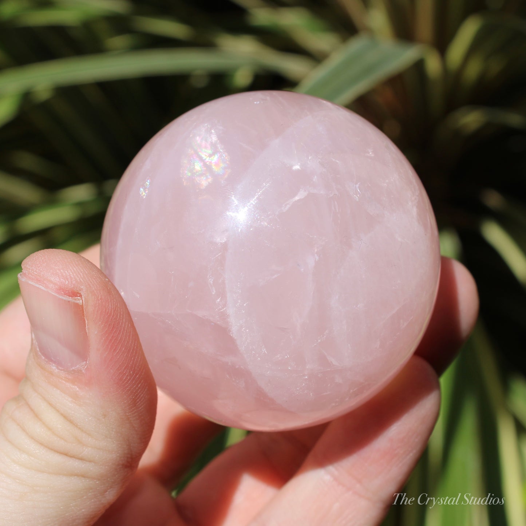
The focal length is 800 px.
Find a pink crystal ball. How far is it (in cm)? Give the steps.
Location: (272, 259)
Edges: (201, 107), (343, 412)
Span in the image = √((343 − 201)² + (412 − 107)²) = 336 px
Real span ≈ 6.2 cm
Depth = focal length × real span ÷ span in the image = 800 × 6.2 ÷ 336 = 14.8 cm
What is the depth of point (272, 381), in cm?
14.6
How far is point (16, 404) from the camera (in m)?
0.147
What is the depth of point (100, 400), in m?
0.143
